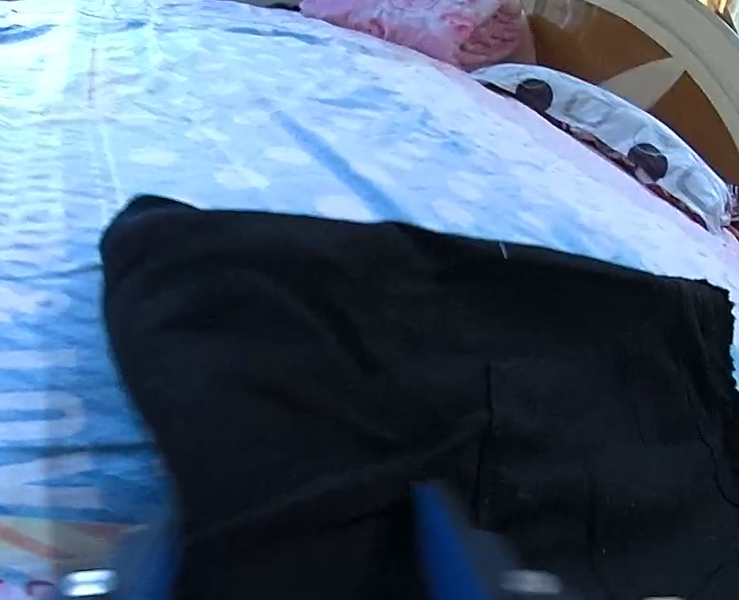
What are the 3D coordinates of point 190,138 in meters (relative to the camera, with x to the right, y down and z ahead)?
(-0.114, -0.110, 0.292)

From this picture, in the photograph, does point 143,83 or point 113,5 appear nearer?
point 143,83

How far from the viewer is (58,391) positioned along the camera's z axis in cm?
12.3

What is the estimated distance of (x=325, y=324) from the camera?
135 mm

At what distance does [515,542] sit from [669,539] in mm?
66

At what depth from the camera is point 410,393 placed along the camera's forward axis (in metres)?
0.13

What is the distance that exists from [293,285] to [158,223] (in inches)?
1.86

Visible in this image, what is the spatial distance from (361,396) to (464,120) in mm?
554

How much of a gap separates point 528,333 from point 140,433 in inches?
5.15

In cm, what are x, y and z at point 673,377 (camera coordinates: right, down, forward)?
(13.3, 2.8, 17.7)

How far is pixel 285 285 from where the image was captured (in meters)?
0.14

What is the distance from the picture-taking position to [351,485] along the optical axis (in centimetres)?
10.8

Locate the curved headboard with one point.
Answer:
(678, 65)

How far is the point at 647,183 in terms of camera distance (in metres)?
0.78

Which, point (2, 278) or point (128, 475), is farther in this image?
point (2, 278)

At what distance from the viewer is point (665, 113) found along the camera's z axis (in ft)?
3.28

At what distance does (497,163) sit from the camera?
47.2 cm

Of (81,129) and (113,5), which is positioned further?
(113,5)
